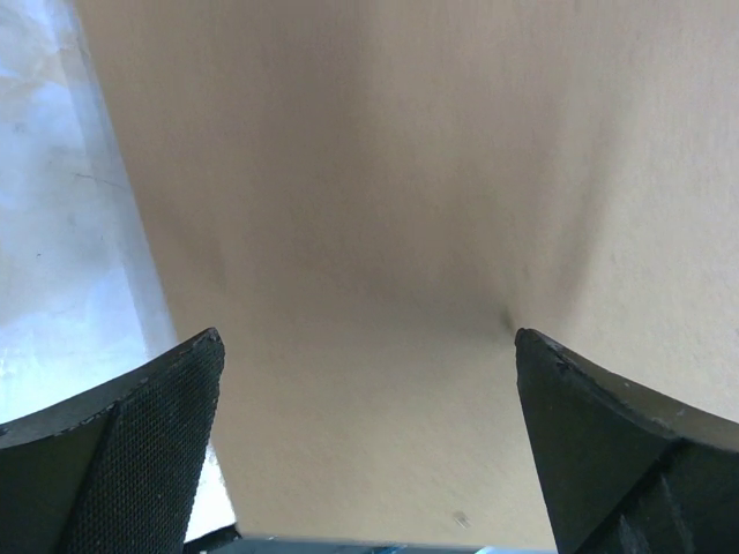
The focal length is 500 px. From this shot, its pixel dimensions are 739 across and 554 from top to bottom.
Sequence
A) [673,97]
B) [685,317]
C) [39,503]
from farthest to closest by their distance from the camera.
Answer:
[685,317], [673,97], [39,503]

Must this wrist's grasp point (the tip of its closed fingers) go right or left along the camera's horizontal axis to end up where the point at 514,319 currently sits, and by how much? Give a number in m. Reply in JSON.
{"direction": "right", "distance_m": 0.045}

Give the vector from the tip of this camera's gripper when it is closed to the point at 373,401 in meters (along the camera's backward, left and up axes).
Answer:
(-0.021, -0.001, -0.023)

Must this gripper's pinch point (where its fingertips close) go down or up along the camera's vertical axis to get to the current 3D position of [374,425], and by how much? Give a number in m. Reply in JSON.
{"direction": "down", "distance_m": 0.033}

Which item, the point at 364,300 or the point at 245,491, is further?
the point at 245,491

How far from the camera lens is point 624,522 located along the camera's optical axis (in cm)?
8.7

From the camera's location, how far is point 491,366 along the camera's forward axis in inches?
6.38

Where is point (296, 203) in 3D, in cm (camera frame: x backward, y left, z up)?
(-14.3, 2.1, 2.1)

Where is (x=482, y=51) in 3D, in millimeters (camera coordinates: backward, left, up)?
(-124, -28, 56)

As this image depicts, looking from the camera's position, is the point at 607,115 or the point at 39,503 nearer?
the point at 39,503

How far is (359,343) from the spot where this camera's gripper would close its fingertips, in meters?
0.011

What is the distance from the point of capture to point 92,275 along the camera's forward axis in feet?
0.539

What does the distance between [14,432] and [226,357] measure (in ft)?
0.309

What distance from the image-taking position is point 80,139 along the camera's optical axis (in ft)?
0.494

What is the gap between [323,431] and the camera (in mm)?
176

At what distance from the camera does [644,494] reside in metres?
0.081

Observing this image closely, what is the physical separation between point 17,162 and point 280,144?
7.8 centimetres

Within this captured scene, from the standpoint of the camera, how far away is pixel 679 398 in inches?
6.01

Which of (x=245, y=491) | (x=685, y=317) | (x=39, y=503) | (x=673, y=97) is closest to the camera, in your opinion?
(x=39, y=503)

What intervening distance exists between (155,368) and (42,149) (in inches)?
3.36

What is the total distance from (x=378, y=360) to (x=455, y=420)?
36 millimetres

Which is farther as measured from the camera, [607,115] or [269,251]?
[269,251]

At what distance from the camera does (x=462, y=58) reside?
124 millimetres

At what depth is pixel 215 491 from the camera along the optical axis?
22.4 cm

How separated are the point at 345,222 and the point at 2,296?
10.8cm

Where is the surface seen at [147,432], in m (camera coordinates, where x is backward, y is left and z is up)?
(-0.095, 0.043, -0.030)

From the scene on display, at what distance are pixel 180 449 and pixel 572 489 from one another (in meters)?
0.087
